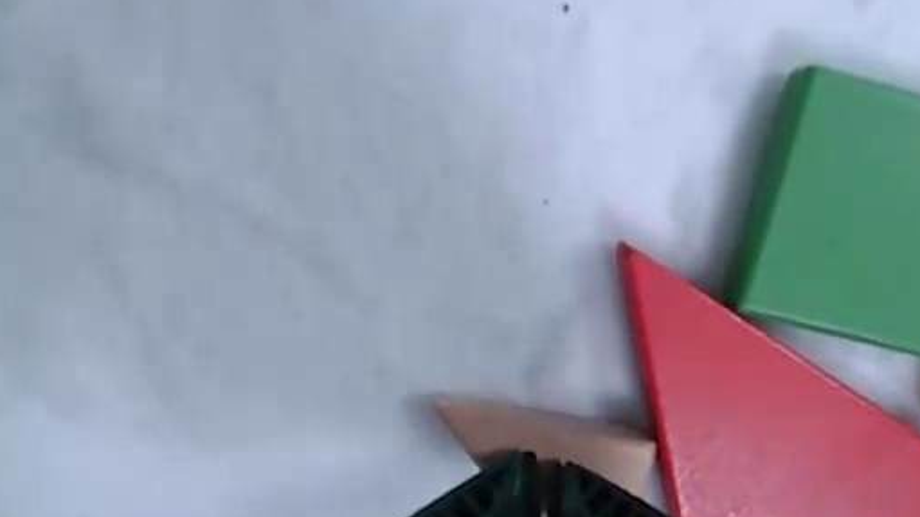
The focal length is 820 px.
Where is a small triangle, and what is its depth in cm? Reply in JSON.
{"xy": [546, 440], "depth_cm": 12.5}
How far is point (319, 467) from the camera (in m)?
0.129
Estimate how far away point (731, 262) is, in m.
0.125
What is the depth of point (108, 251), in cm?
11.8
